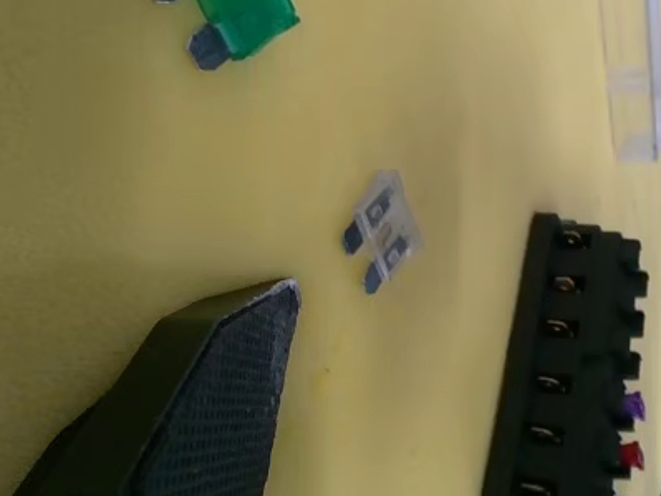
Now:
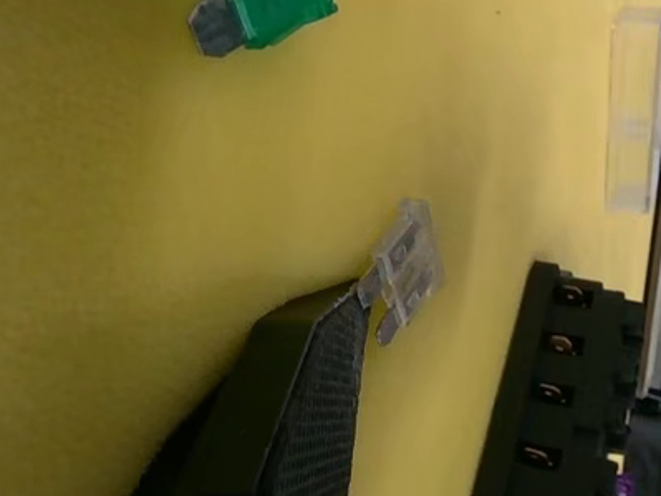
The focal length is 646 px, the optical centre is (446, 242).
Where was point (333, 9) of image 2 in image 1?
[296, 20]
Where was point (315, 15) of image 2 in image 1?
[283, 27]
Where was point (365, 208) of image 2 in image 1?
[352, 175]
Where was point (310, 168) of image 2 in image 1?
[299, 147]
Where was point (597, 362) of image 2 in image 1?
[598, 297]
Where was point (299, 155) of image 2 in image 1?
[287, 137]
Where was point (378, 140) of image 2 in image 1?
[356, 119]
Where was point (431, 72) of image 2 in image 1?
[399, 56]
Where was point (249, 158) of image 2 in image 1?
[247, 144]
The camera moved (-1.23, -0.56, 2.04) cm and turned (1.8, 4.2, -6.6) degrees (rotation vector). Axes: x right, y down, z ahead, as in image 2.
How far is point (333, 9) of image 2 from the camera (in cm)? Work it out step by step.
Same point in image 1: (296, 20)
Lens distortion: small
Corrected for the turn = (296, 20) rotated by (-1.8, -4.2, 6.6) degrees = (273, 20)
Parallax in x = 273 − 333 = -60 px
Pixels from centre = 273 − 446 = -173 px
Depth = (focal length × move right − pixels from centre × move ahead) ÷ parallax = (646 × (-1.23) − (-173) × 2.04) ÷ (-60) = (-794.58 − (-352.92)) ÷ (-60) = -441.66 ÷ (-60) = 7.4 cm
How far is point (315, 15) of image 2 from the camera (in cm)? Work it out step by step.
Same point in image 1: (283, 27)
Lens distortion: small
Corrected for the turn = (283, 27) rotated by (-1.8, -4.2, 6.6) degrees = (259, 25)
Parallax in x = 259 − 315 = -56 px
Pixels from centre = 259 − 446 = -187 px
Depth = (focal length × move right − pixels from centre × move ahead) ÷ parallax = (646 × (-1.23) − (-187) × 2.04) ÷ (-56) = (-794.58 − (-381.48)) ÷ (-56) = -413.1 ÷ (-56) = 7.4 cm
